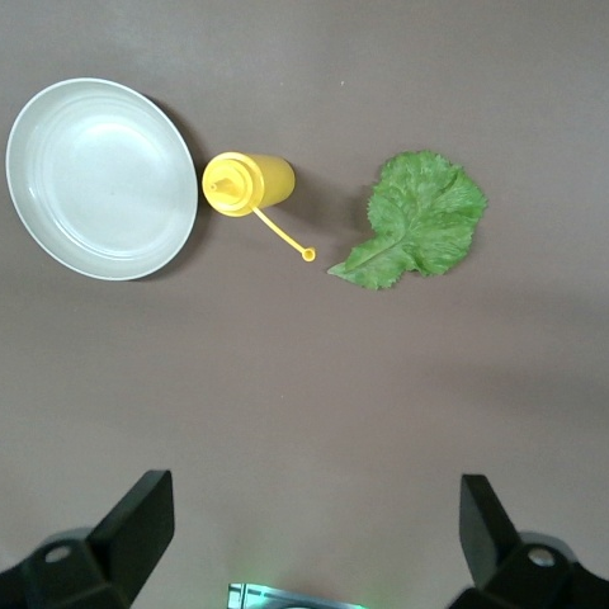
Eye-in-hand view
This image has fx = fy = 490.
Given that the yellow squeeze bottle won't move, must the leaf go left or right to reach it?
Left.
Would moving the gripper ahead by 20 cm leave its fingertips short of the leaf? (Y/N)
Y.
